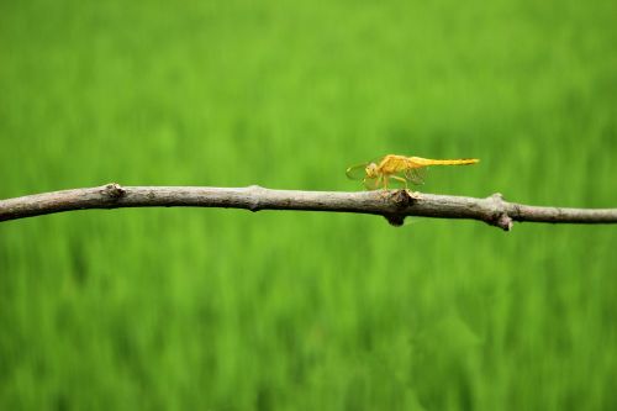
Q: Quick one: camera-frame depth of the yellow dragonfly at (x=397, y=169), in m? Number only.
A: 0.270
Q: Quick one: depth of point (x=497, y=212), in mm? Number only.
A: 257
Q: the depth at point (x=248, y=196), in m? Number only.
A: 0.237
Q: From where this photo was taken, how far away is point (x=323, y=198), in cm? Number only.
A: 23.7
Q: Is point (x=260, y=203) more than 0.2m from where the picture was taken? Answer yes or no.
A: yes
